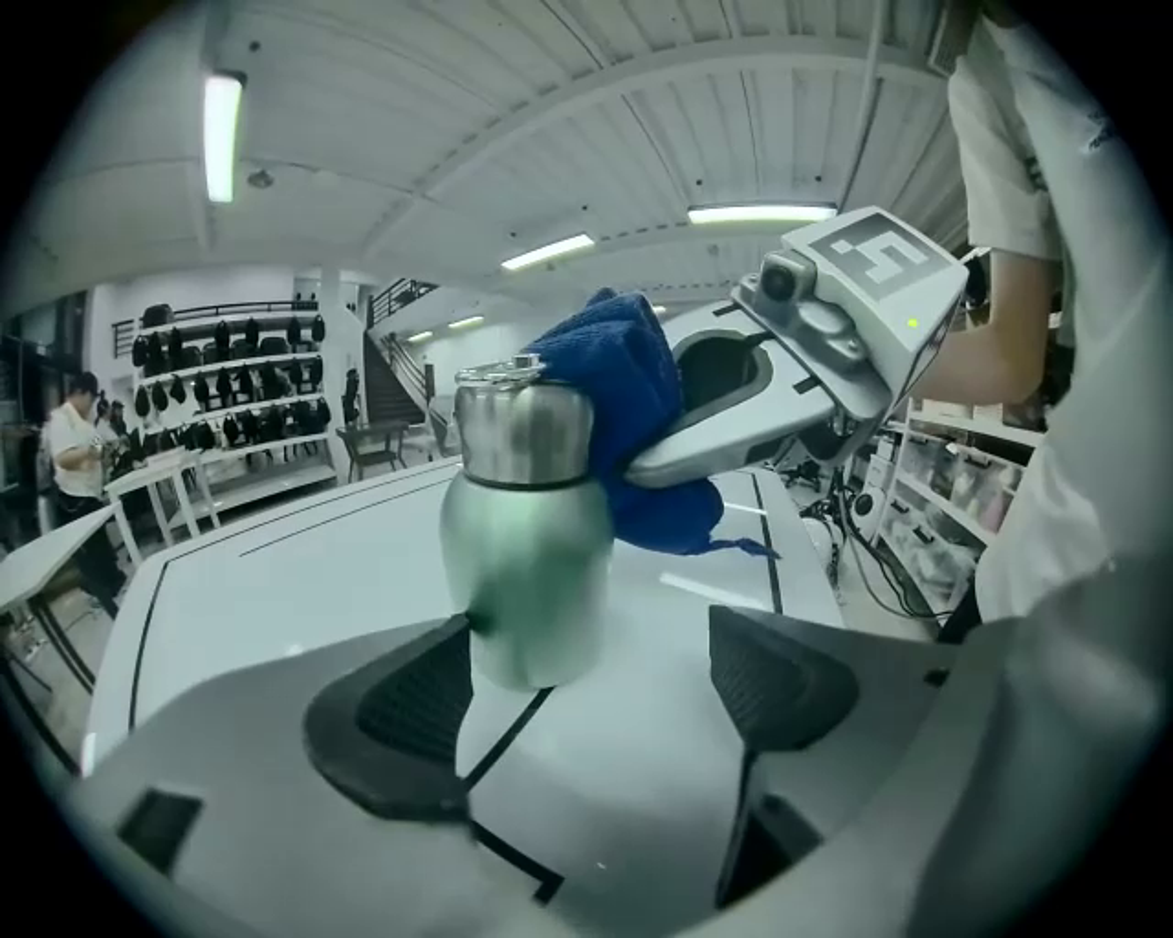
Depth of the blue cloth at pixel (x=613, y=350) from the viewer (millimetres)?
It's about 102 millimetres away.
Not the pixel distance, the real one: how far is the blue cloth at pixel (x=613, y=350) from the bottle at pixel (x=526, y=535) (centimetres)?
Just about 7.6 centimetres.
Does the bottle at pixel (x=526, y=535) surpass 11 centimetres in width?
no
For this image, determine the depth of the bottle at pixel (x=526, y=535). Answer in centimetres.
I'd estimate 8.9 centimetres.
